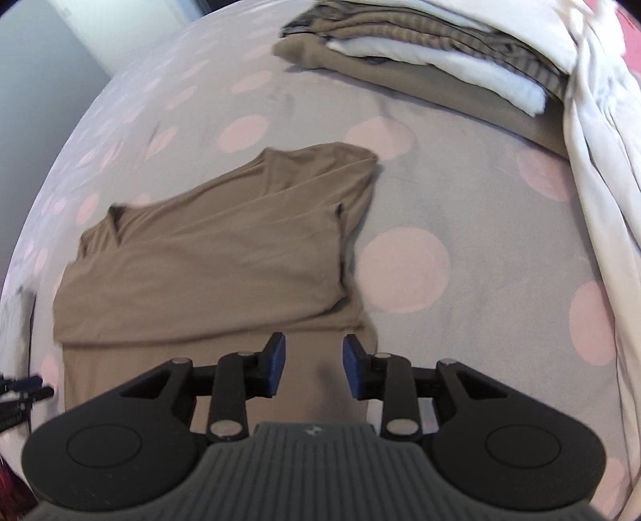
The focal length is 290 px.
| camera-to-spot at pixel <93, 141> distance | 60.6 centimeters |
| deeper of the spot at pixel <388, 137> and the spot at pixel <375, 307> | the spot at pixel <388, 137> |
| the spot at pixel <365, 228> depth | 25.4 centimeters |
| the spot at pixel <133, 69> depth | 87.9 centimeters |
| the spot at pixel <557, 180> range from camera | 21.5 centimeters |
